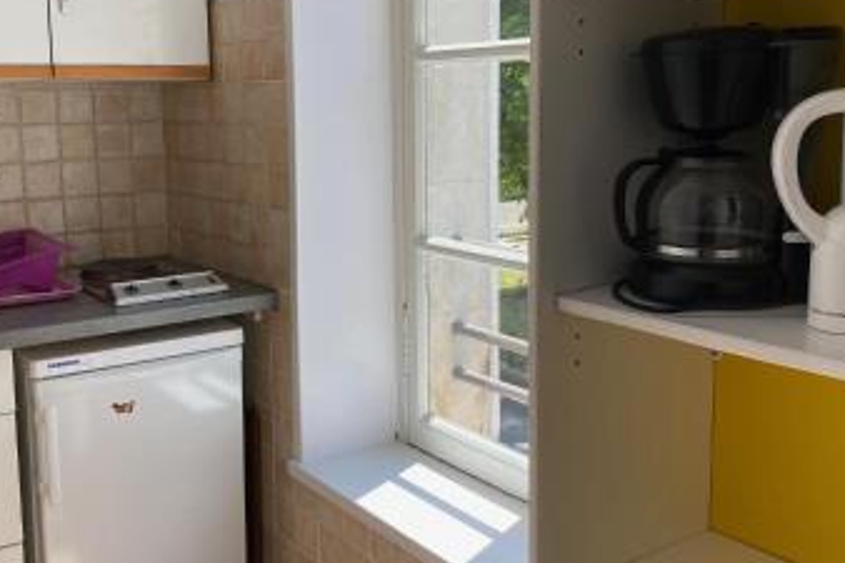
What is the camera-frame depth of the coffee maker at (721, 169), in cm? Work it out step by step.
Opposite edges: (726, 24), (725, 308)
True span across the view ≈ 32.5 cm
Span in pixels = √((726 − 725)² + (308 − 24)²) = 284 px
Focal length ≈ 960 px
Distance = focal length × true span / span in pixels = 960 × 32.5 / 284 = 109.9 cm
